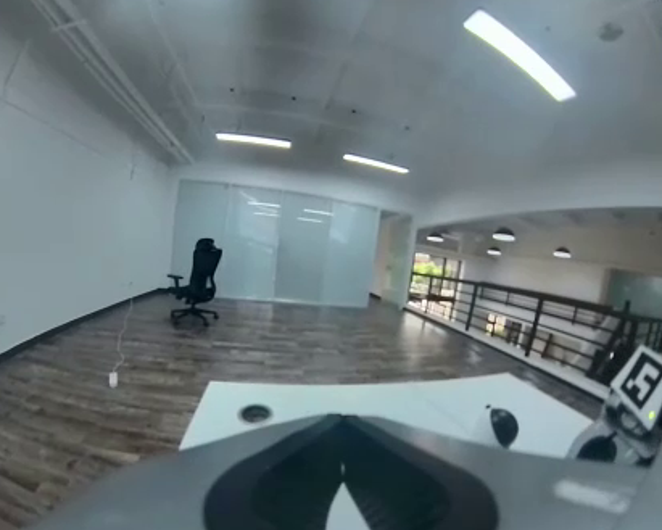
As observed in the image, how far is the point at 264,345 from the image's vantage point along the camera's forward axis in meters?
2.413

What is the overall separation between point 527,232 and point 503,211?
223.6cm

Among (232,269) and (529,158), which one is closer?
(529,158)

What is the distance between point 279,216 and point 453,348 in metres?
3.681

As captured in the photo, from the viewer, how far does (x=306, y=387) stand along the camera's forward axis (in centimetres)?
47.6

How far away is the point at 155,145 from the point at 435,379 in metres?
5.033

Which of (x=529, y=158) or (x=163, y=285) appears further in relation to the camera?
(x=163, y=285)

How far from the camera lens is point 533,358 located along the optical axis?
2430mm

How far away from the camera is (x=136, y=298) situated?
3.152 meters

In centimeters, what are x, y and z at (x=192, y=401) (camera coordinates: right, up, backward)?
(-92.4, -87.8, -131.2)

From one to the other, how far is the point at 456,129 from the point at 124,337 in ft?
17.420

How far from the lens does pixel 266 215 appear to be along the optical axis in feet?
14.641

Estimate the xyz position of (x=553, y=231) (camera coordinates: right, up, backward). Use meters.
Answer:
(4.533, 0.844, -3.981)

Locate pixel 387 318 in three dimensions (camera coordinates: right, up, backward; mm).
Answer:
(1040, -964, -4305)

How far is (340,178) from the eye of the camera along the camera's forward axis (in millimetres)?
4755

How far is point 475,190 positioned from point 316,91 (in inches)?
115.88

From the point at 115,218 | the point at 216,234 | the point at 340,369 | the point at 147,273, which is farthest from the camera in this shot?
the point at 216,234

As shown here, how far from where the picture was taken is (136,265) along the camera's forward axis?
3120 mm

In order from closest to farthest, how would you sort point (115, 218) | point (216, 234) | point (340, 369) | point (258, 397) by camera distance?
point (258, 397) → point (340, 369) → point (115, 218) → point (216, 234)

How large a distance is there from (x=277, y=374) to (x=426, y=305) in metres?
4.002

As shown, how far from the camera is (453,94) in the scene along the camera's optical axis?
2.836m

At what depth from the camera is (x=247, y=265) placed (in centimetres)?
438.3

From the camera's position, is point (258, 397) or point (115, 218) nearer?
point (258, 397)
